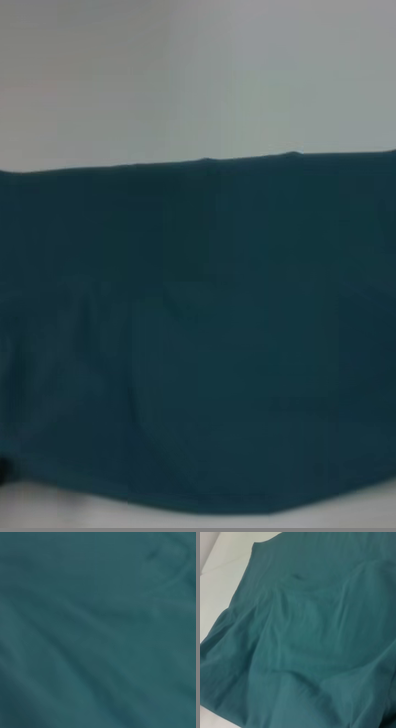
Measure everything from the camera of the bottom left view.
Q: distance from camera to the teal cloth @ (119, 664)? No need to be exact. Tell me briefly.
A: Roughly 36 centimetres.
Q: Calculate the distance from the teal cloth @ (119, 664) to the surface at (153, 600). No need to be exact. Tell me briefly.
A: That's roughly 8 centimetres.
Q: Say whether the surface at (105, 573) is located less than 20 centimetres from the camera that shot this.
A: Nope.
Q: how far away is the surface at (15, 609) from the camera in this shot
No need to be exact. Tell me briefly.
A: 36 centimetres from the camera.
